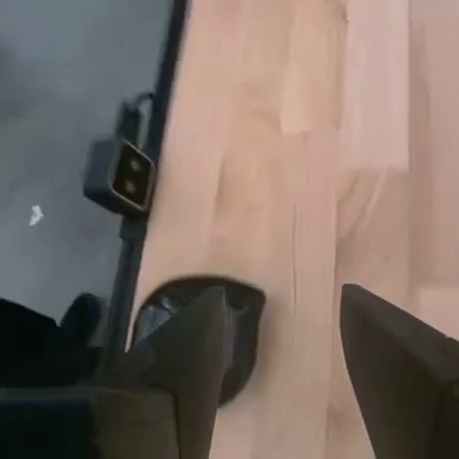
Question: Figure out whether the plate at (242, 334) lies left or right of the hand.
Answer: left

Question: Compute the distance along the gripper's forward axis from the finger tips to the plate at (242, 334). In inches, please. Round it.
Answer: 5 in

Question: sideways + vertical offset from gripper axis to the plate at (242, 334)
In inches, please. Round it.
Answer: left 1 in, down 4 in

